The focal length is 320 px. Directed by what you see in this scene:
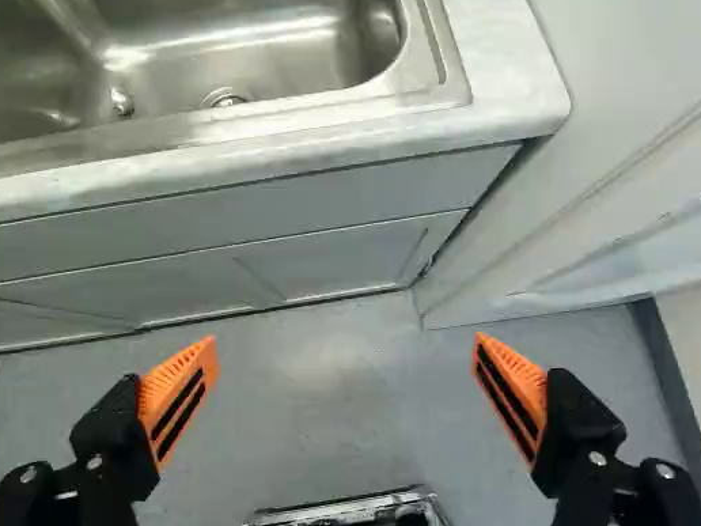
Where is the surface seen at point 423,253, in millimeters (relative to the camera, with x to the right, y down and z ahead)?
(160, -20, 726)

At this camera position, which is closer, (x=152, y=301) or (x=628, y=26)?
(x=628, y=26)

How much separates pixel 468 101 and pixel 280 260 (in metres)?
0.411

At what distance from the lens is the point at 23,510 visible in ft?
0.279

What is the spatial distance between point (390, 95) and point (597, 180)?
0.206 m

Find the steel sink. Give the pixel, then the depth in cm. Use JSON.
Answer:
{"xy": [435, 75], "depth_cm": 32.7}

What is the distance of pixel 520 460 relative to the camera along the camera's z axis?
1000 millimetres

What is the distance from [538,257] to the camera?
0.413 m

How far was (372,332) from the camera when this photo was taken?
1110 millimetres

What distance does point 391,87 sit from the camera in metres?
0.323

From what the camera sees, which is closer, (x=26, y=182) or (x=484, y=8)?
(x=26, y=182)

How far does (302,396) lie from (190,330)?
0.446m

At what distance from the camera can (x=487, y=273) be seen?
561mm

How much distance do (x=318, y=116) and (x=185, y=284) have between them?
0.503m

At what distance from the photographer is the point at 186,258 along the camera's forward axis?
52.0 centimetres

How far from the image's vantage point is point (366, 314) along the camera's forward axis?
1.126 meters

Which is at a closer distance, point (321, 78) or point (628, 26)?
point (628, 26)

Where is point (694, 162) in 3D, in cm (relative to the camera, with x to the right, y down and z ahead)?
(22.9, -6.7, 21.6)
